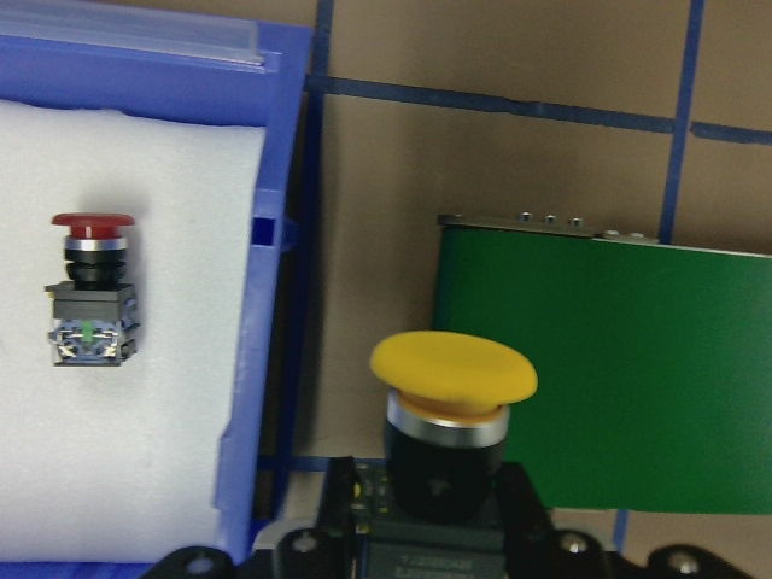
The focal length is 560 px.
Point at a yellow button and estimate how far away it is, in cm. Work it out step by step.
Position in the image: (462, 370)
Edges: (376, 347), (533, 393)
Size in pixels = √((533 - 376)² + (393 - 347)²) = 164 px
Physical size ≈ 4.1 cm
Depth = focal length × physical size / size in pixels = 560 × 4.1 / 164 = 14.0 cm
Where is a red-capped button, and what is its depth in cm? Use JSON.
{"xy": [87, 226], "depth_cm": 27.4}
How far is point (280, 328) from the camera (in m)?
0.355
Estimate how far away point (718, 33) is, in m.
0.370
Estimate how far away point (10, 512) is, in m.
0.316
